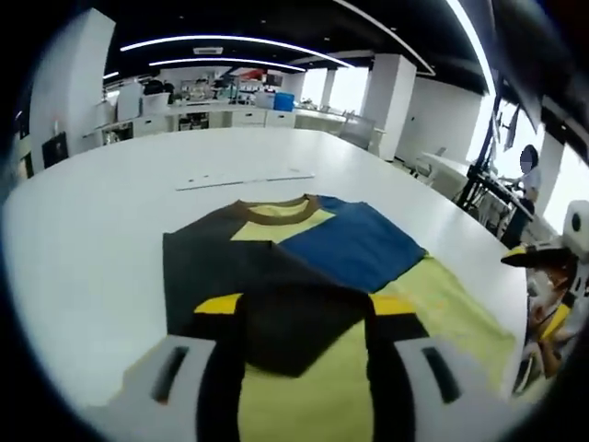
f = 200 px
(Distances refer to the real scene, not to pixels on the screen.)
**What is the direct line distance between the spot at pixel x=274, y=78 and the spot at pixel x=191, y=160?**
about 511.0 centimetres

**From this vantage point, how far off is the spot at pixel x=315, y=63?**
about 545.5 centimetres

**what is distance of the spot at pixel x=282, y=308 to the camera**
about 15.3 centimetres

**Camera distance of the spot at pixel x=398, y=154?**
about 462.4 centimetres

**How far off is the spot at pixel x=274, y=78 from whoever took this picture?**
about 413.4 centimetres

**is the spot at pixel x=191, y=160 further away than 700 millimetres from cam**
no

